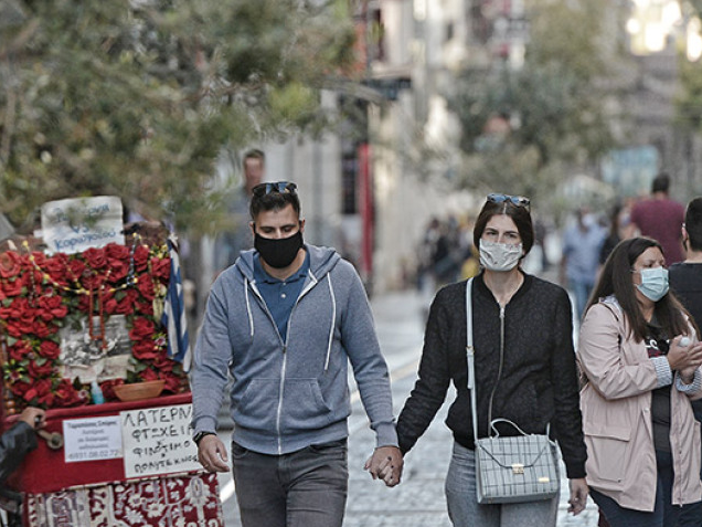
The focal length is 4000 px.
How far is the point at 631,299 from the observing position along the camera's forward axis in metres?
15.1

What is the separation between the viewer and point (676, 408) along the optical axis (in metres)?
15.0

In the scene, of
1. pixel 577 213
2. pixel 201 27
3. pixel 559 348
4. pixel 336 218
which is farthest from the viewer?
pixel 336 218

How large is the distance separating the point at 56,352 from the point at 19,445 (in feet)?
3.18

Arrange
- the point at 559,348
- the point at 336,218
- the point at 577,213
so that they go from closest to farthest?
the point at 559,348 < the point at 577,213 < the point at 336,218

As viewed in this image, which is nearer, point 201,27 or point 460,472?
point 460,472

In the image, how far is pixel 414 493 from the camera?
24.9 m

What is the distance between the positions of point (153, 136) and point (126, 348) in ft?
5.20

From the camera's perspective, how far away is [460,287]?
554 inches

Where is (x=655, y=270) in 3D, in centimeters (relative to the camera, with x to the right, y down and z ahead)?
(114, 2, 1505)

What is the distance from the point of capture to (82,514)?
52.5 ft

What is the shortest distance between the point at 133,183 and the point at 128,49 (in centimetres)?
994

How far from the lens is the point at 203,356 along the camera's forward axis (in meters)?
14.3

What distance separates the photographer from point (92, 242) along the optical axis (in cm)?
1642

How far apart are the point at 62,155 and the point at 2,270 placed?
1.33 metres

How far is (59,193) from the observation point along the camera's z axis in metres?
16.0

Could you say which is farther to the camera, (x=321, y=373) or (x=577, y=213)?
(x=577, y=213)

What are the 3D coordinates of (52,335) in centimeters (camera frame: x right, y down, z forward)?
(-120, 29, 1614)

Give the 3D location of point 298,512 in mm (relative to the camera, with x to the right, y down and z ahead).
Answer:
(-182, 863, 13912)

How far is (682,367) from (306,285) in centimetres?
155

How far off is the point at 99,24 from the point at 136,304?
1374 millimetres

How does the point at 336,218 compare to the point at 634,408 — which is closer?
the point at 634,408

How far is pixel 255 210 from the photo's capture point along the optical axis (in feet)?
46.2
